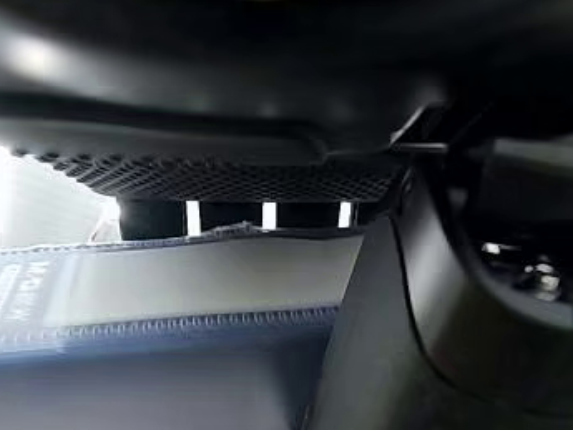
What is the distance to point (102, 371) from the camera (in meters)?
0.097

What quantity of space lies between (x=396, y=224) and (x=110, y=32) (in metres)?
0.041

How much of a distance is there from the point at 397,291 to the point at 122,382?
63 mm

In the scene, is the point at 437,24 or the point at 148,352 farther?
the point at 148,352

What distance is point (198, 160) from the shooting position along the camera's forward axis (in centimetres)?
7.4

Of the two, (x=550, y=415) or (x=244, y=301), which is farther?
(x=244, y=301)

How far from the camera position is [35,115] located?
0.208 feet

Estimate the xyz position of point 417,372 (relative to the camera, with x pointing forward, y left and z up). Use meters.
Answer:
(0.062, -0.017, -0.020)

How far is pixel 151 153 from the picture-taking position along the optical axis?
0.068 meters

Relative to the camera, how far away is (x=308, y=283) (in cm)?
9.6

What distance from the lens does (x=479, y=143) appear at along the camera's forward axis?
2.47 inches

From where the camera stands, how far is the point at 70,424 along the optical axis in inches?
4.15

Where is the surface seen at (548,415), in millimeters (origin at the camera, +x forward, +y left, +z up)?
(58, -31, -24)

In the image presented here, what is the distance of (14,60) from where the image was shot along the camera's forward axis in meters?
0.059

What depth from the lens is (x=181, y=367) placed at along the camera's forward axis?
0.095 metres

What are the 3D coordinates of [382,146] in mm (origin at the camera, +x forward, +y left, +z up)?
(65, -12, 8)

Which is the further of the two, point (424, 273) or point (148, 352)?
point (148, 352)
